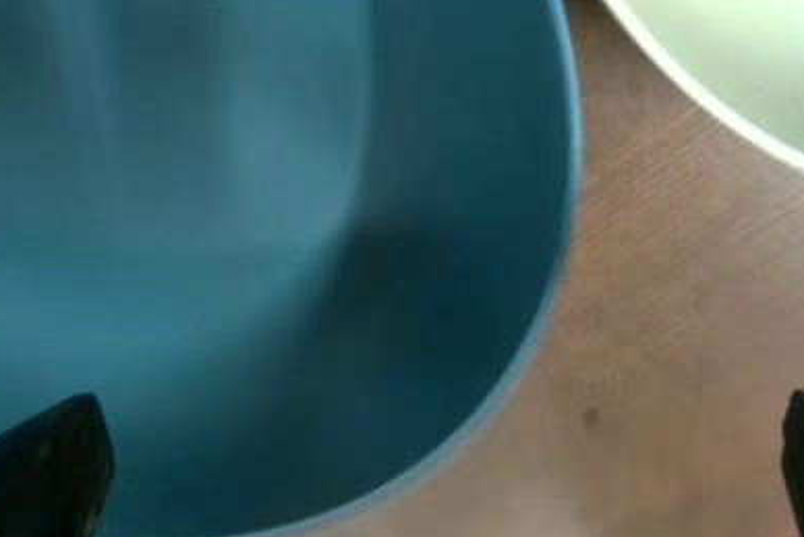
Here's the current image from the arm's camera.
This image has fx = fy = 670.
Estimate the sideways and vertical offset of the blue bowl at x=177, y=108 from the gripper's line of sight. Round it.
left 6 cm, up 2 cm
Along the approach direction, how far must the gripper still advance to reach the blue bowl? Round it.
8 cm
